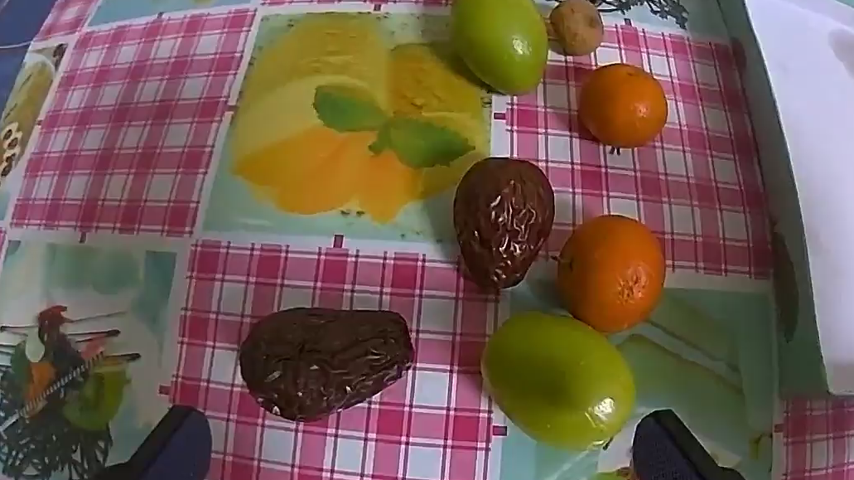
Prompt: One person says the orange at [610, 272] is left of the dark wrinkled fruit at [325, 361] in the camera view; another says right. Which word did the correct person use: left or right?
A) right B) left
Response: A)

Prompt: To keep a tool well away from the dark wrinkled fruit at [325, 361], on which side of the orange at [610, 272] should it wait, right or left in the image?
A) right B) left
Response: A)

